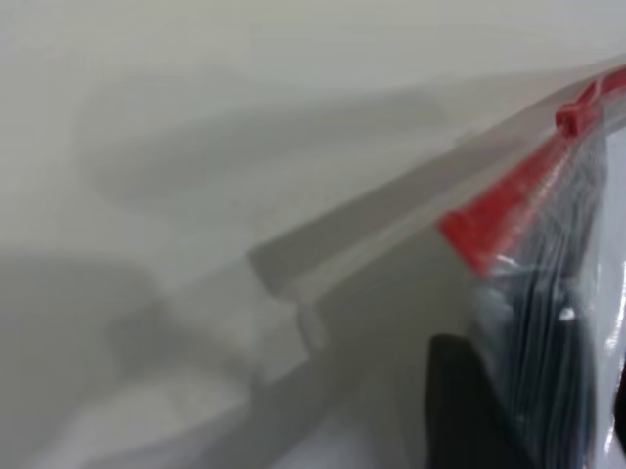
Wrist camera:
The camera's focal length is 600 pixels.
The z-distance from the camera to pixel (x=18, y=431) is 10.4 cm.
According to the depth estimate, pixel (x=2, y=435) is 10.2 cm from the camera.
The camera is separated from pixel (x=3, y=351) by 10.4 cm.
